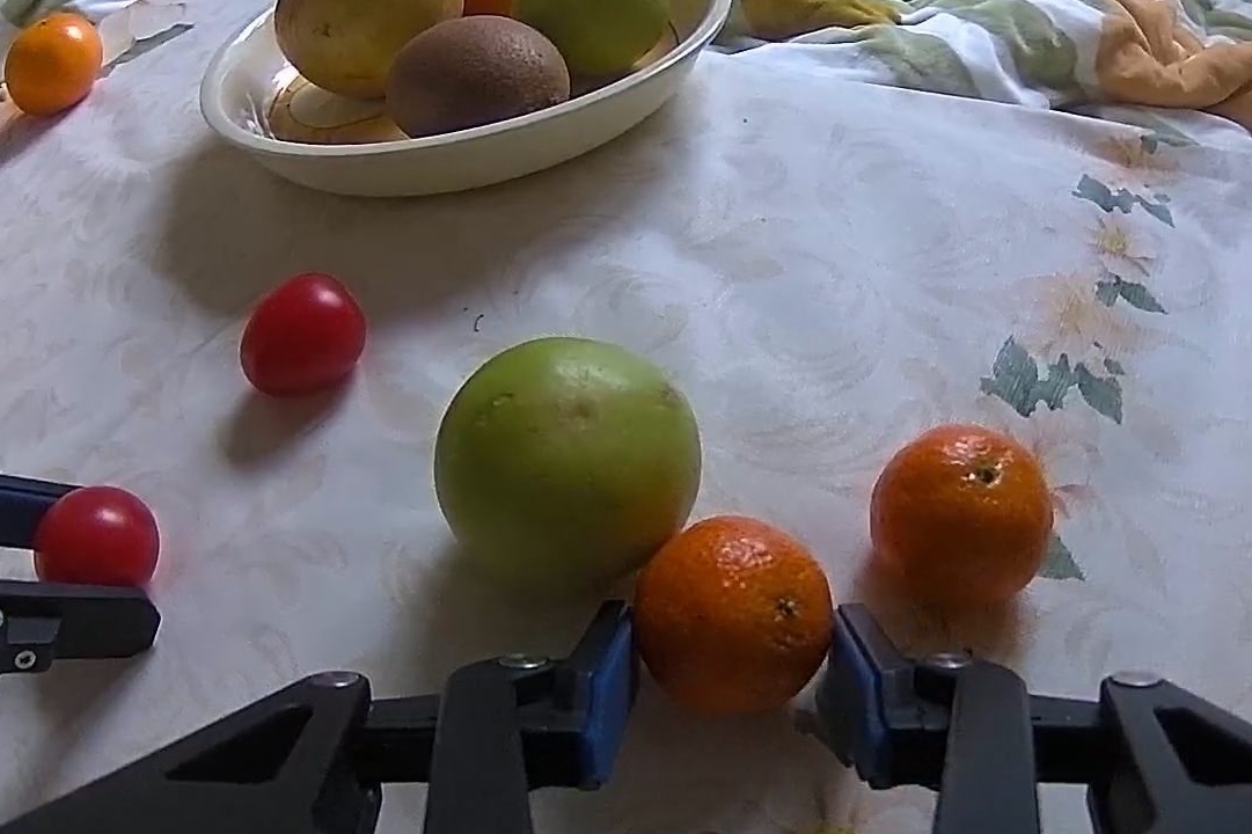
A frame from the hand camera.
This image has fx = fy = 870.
What is the direct line distance between the bowl @ (300, 116) and the kiwi @ (481, 68)? In metres, please.
0.105

Planning a pinch grasp: is the large green fruit @ (564, 455) narrower than the 0.03 meters finger gap? True or false?
false

Which is farther out, the bowl or the large green fruit @ (564, 455)?
bowl

